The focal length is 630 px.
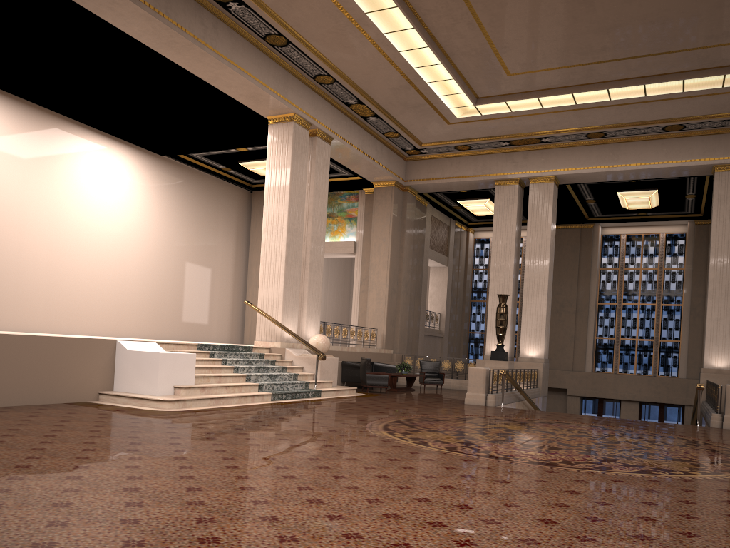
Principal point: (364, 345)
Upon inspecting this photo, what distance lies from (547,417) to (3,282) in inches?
482

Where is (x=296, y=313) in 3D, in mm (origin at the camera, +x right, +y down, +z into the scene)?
(-1624, -776, 14986)

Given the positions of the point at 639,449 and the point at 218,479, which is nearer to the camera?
the point at 218,479

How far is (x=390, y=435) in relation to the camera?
785 cm

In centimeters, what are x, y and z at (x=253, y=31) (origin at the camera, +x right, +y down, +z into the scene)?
(-222, -626, 1252)

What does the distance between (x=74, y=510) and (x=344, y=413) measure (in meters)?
6.57

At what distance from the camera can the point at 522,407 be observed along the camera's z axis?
15.7 metres

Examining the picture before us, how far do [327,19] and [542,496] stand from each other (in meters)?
10.6

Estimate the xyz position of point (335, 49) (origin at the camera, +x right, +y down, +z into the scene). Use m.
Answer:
(-0.62, -6.24, 13.23)

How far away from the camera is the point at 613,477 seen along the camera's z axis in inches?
229

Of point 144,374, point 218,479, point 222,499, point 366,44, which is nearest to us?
point 222,499

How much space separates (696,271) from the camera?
22396 mm

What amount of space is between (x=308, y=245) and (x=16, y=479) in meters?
11.6

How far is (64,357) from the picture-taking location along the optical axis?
30.0ft

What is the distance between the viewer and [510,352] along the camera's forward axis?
1869 cm

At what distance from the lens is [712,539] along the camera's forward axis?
12.8 feet

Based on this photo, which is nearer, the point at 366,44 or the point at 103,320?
the point at 366,44

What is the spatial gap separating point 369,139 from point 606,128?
6331mm

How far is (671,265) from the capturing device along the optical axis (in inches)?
918

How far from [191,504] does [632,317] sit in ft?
75.2

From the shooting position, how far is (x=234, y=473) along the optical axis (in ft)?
16.4

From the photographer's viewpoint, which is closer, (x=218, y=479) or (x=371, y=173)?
(x=218, y=479)

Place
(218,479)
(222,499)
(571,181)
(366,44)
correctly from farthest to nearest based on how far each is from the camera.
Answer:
(571,181), (366,44), (218,479), (222,499)
